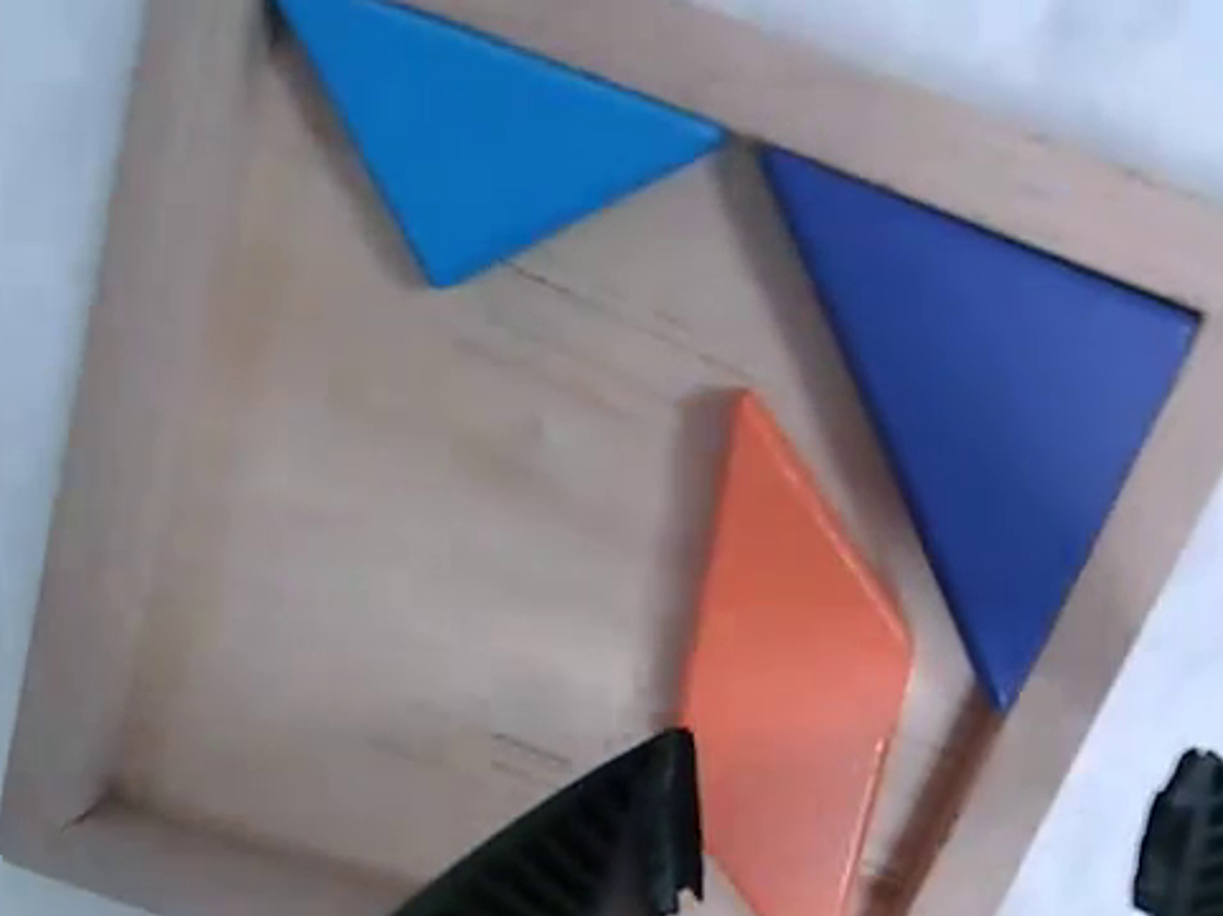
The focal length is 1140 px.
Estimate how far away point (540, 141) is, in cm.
11.0
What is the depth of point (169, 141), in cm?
11.2
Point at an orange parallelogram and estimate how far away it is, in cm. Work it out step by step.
Position in the image: (794, 675)
Edges: (679, 677), (902, 717)
Apparent size = sqrt((902 - 679)**2 + (717 - 677)**2) = 227 px
Real size ~ 2.5 cm
Distance from the camera = focal length * real size / apparent size = 1140 * 2.5 / 227 = 12.6 cm
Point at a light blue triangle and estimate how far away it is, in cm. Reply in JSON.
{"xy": [471, 125], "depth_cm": 11.0}
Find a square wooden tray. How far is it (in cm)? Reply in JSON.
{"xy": [110, 589], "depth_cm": 13.0}
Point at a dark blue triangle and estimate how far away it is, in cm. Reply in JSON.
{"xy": [1003, 405], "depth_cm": 11.7}
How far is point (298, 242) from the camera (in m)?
0.120
